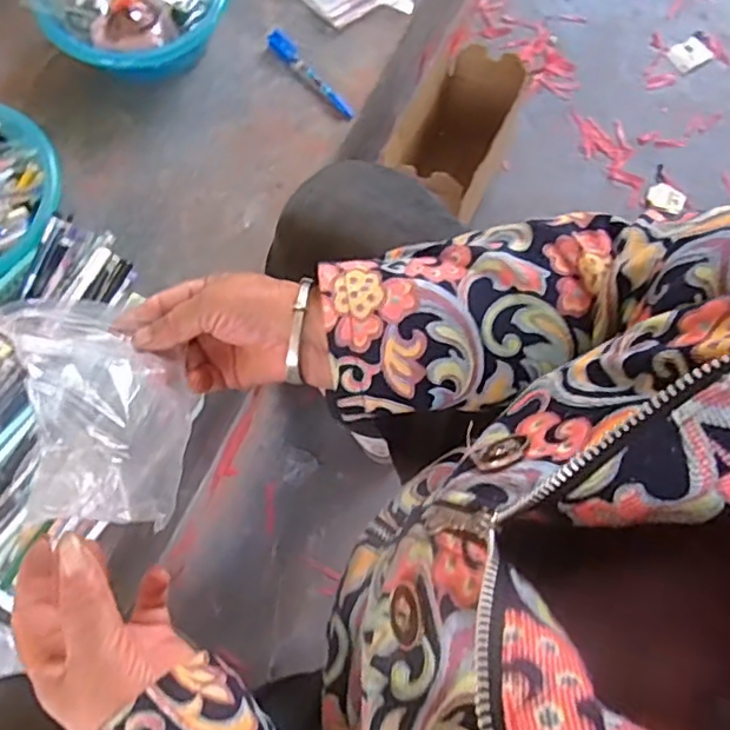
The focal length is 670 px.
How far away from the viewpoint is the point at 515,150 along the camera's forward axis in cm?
102.7

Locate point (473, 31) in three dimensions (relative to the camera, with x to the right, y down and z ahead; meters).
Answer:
(0.183, -0.561, 1.117)

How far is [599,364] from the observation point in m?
0.285

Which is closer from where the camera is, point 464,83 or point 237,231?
point 237,231

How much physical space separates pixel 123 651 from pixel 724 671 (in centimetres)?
26.2

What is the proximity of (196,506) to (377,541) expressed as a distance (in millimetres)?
538

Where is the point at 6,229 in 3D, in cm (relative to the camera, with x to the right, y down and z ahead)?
(-37.5, -14.2, 69.6)

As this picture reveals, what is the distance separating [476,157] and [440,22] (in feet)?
0.711

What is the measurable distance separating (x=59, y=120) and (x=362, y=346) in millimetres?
612

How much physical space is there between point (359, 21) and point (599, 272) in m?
0.654

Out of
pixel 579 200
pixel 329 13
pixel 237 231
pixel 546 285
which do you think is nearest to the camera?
pixel 546 285

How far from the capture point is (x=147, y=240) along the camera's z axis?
76.9 centimetres

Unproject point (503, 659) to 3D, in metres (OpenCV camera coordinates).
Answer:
(0.034, 0.072, 0.161)

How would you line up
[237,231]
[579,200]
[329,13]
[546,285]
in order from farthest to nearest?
[579,200] > [329,13] > [237,231] > [546,285]

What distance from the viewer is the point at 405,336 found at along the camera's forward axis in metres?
0.392

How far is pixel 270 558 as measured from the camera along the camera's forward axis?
0.840 metres

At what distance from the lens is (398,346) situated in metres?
0.389

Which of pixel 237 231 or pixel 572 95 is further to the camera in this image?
pixel 572 95

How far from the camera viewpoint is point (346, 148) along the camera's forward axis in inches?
32.25

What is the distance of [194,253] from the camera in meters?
0.774

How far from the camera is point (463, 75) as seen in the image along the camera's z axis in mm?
916

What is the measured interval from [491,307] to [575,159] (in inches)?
29.81
